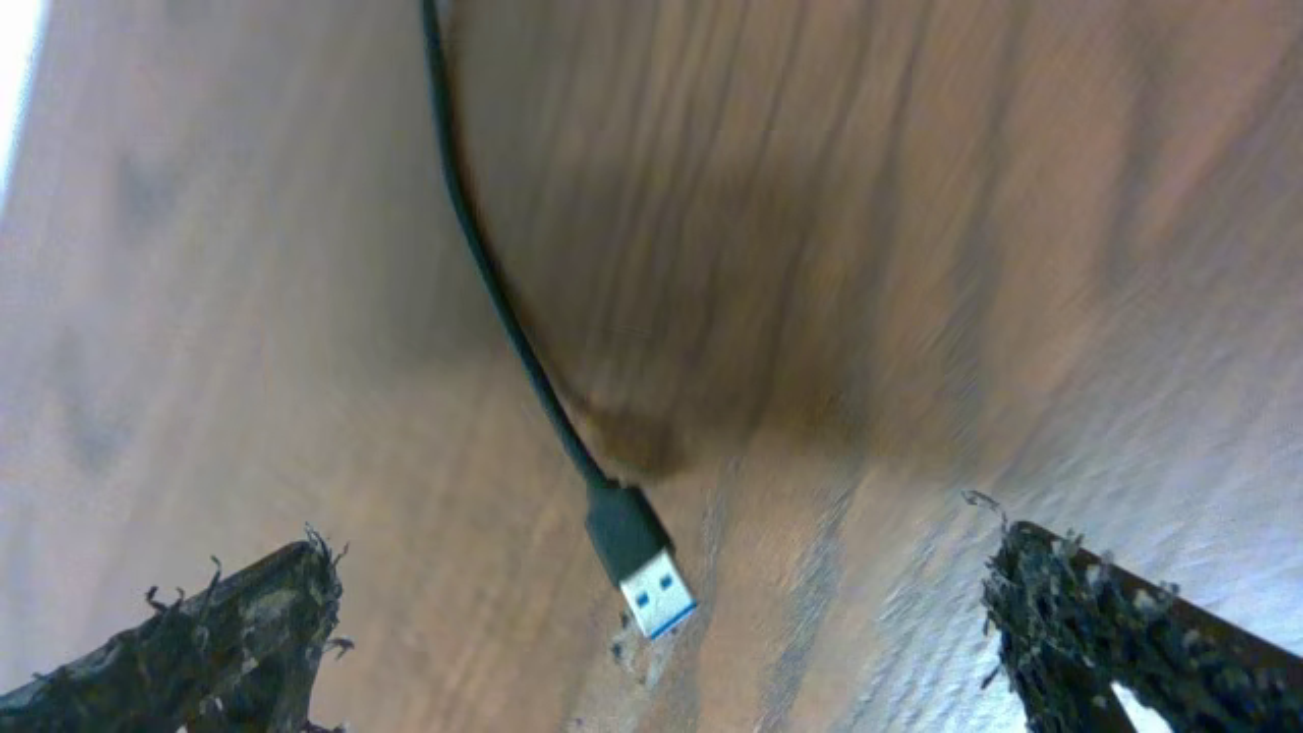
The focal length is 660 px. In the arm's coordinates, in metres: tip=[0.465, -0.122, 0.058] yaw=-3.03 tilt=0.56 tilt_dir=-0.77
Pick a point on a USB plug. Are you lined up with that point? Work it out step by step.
USB plug: at (632, 540)
Going straight down, the gripper lands at: (749, 509)
Gap right in the picture ≈ -0.023 m
Gap up in the picture ≈ -0.005 m
Picture right, in the arm's axes = (cos(yaw), sin(yaw)) = (cos(-3.03), sin(-3.03)) = (-0.994, -0.111)
Picture up, in the arm's axes = (-sin(yaw), cos(yaw)) = (0.111, -0.994)
Move = gap right * picture right + gap up * picture up = -0.023 * (-0.994, -0.111) + (-0.005) * (0.111, -0.994) = (0.022, 0.008) m
New position = tip + move = (0.465, -0.122) + (0.022, 0.008) = (0.487, -0.114) m
Length of the move = sqrt(0.022^2 + 0.008^2) = 0.023 m
Lined up (within 0.02 m)? 0.023 >= 0.02, so no
